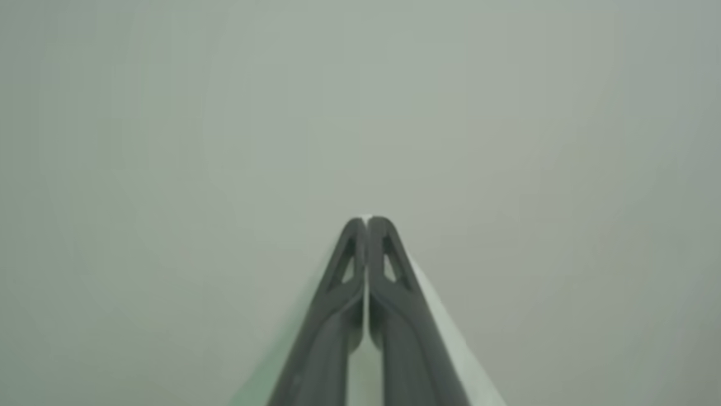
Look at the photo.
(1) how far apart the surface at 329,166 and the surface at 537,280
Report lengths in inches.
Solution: 11.9
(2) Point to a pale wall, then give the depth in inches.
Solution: 360,54, 16.1 inches
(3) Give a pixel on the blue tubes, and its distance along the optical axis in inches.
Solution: Not in the image
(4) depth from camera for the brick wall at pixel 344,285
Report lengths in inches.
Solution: Not in the image
